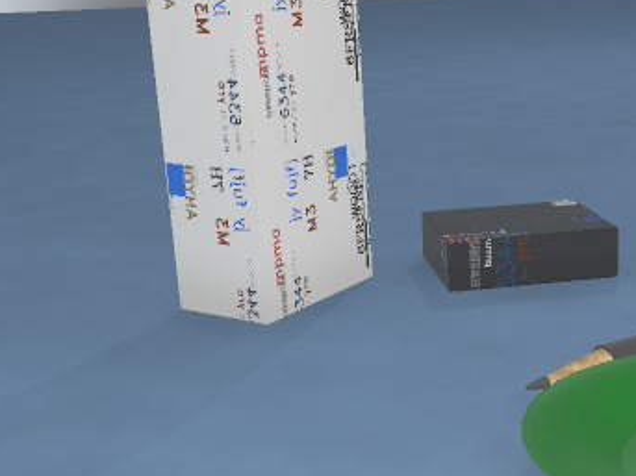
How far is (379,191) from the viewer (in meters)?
0.887

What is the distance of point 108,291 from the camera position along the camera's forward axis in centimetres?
65.8

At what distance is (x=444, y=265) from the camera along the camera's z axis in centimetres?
61.7

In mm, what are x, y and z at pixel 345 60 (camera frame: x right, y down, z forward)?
(16, -98, 607)

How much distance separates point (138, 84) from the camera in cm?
180.7

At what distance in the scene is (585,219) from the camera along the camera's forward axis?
0.633 m

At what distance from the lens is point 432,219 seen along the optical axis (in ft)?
2.153

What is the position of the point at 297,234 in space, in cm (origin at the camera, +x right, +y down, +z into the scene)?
(-1.1, -0.2, 58.8)

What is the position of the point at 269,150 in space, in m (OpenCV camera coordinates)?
(-0.024, -0.044, 0.563)

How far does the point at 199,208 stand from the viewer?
58.5 centimetres

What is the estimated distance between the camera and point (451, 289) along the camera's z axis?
0.610 metres

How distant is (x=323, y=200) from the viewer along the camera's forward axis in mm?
604
